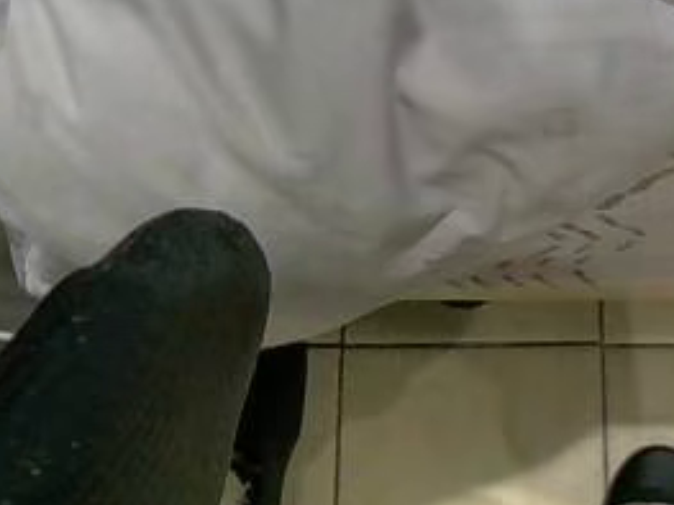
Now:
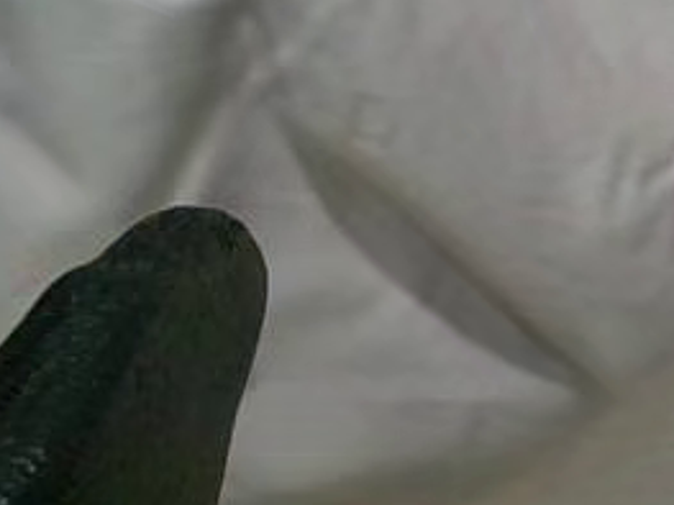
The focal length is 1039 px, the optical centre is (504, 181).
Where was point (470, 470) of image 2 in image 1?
[661, 153]
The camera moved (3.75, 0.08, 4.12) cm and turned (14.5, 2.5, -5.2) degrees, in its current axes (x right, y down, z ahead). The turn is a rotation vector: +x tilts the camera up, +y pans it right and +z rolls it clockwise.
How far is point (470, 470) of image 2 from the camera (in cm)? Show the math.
Match in image 1: (661, 153)
Lens distortion: small
Corrected for the turn = (661, 153) rotated by (-14.5, -2.5, 5.2) degrees = (608, 432)
Shift in x = 608 − 470 = 138 px
Pixels from centre = 608 − 504 = 104 px
Depth = (focal length × move right − pixels from centre × move ahead) ÷ shift = (1039 × 3.75 − 104 × 4.12) ÷ 138 = (3896.25 − 428.48) ÷ 138 = 3467.77 ÷ 138 = 25.1 cm
